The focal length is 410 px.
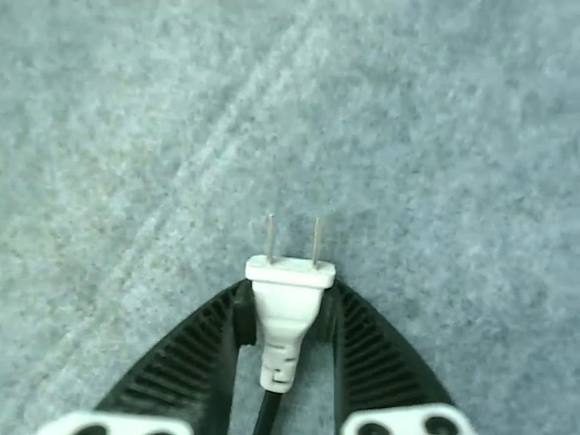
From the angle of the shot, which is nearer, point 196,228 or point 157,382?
point 157,382

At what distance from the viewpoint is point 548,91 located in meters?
0.12

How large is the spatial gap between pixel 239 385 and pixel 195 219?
56 mm

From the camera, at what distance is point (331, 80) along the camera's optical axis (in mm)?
125

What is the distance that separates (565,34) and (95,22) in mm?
143

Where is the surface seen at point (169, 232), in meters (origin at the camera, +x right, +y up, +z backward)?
(-0.042, -0.004, -0.130)

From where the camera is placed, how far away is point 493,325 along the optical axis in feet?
0.42

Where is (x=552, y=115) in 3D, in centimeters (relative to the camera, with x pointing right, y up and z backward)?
(7.6, 3.1, -12.4)

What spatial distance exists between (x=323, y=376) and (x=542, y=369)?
6.9 centimetres

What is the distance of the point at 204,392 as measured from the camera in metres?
0.08

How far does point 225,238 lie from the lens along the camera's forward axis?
0.13 m

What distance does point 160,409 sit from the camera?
8.0cm

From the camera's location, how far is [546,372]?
130 millimetres

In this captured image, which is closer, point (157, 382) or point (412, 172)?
point (157, 382)

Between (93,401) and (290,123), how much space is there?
111 millimetres

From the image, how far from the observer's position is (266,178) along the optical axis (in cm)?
12.8

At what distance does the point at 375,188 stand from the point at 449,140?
2.7 centimetres

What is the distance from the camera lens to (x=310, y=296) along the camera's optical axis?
115 mm

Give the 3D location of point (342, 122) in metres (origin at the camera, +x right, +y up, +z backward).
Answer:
(0.013, 0.030, -0.126)

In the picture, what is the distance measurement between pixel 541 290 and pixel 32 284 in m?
0.16

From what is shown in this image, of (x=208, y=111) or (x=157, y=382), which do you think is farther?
(x=208, y=111)
